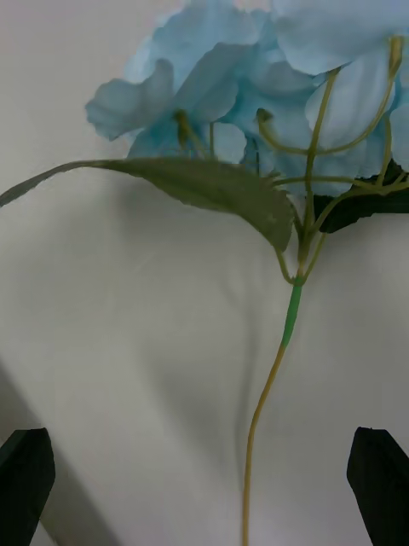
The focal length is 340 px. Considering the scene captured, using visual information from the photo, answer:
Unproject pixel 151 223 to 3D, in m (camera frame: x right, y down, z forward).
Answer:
(-0.026, -0.026, 0.171)

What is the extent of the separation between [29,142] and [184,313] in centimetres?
11.6

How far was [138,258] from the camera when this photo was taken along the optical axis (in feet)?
0.564

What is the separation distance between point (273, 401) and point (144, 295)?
90 millimetres

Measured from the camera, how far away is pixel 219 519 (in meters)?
0.183

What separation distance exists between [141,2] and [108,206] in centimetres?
10.2

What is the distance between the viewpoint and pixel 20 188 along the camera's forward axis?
0.168 meters

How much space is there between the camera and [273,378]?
0.178m

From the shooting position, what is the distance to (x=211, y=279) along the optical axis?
0.571 feet

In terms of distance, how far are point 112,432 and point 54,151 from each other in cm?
14.9

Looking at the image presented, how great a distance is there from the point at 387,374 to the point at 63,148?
0.682 ft

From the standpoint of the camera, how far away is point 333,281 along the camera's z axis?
0.176 metres

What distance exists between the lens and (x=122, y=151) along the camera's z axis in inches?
6.62

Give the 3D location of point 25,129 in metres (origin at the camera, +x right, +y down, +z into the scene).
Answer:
(-0.088, -0.072, 0.166)

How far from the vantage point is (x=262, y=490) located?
0.182 metres

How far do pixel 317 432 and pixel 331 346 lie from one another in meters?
0.048

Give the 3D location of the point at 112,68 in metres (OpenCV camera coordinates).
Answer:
(-0.045, -0.102, 0.165)

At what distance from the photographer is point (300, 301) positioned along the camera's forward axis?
0.177m
